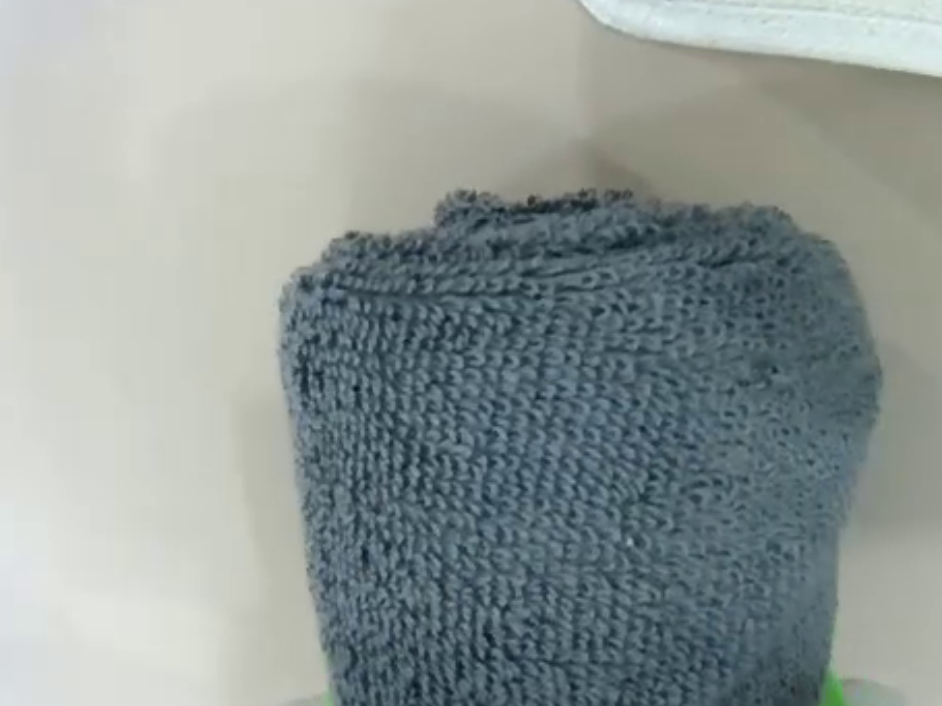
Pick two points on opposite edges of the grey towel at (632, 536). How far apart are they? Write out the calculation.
Real size ≈ 6.4 cm
Endpoints: (307, 536), (837, 536)
Apparent size = 837 - 307 = 530 px
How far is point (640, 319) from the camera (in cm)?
7.7
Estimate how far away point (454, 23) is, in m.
0.12
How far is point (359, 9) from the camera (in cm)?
12.3
